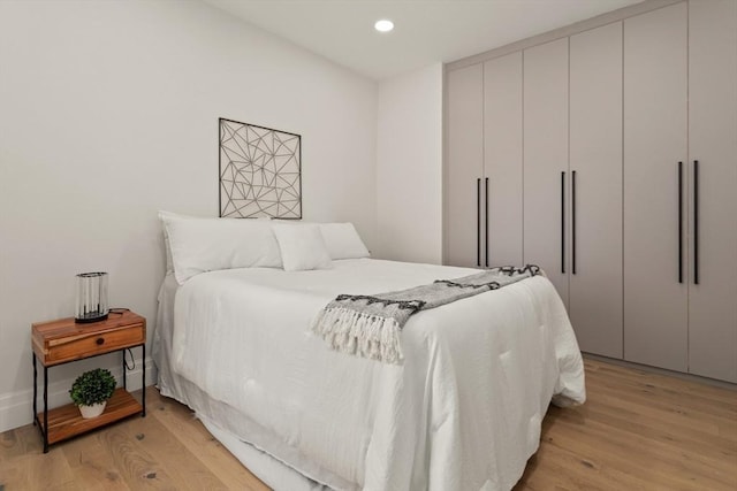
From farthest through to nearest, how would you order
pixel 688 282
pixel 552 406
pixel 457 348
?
1. pixel 688 282
2. pixel 552 406
3. pixel 457 348

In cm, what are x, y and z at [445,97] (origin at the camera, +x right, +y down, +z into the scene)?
(73, -142, 362)

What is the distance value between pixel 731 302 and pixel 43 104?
409cm

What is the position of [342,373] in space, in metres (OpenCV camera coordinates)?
(-0.08, 0.41, 1.22)

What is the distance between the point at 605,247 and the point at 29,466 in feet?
11.5

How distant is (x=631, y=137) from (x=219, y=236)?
9.39 ft

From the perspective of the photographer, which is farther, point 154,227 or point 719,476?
point 154,227

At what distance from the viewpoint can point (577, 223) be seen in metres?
2.90

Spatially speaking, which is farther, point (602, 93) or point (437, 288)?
point (602, 93)

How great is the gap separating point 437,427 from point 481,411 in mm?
213

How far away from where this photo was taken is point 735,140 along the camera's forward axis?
2.30 metres

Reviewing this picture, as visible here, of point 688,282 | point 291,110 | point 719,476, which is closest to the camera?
point 719,476

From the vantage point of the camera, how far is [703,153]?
2.40 m

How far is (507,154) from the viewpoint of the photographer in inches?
128

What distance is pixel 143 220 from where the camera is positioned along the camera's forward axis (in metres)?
2.31

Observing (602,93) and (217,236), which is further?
(602,93)

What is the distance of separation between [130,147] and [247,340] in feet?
4.86

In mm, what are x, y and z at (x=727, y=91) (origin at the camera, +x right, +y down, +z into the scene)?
(2212, -951, 2326)

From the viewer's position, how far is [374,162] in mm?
4066

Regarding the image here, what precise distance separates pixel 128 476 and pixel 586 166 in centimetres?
330

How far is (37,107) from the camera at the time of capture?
1914mm

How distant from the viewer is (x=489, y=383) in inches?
50.5

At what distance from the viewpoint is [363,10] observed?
8.87ft
